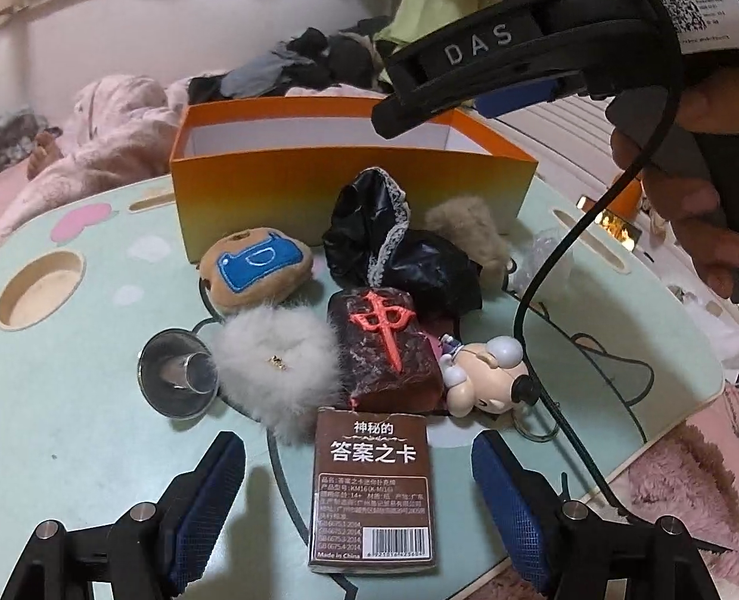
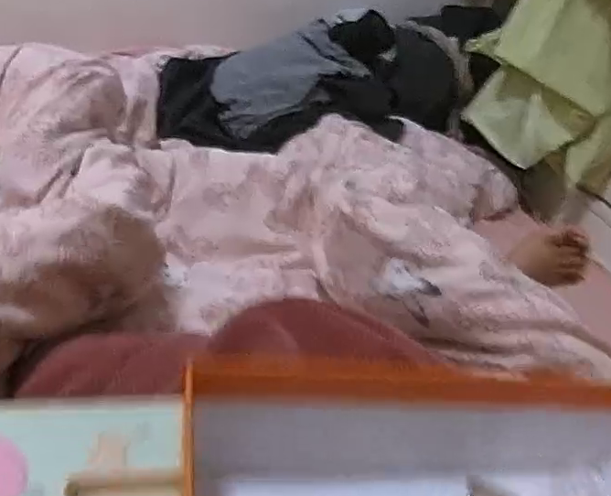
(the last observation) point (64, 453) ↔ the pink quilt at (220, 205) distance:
18.6 inches
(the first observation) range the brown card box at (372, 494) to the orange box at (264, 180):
6.0 inches
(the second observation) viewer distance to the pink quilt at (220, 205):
26.5 inches
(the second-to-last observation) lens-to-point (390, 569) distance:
3.5 inches
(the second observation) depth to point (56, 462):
8.6 inches
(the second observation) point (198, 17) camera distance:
48.1 inches
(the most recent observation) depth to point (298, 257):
26.3 inches
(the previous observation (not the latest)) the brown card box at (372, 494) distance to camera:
4.1 inches
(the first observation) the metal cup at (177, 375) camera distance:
4.9 inches
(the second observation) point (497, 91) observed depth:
43.5 inches
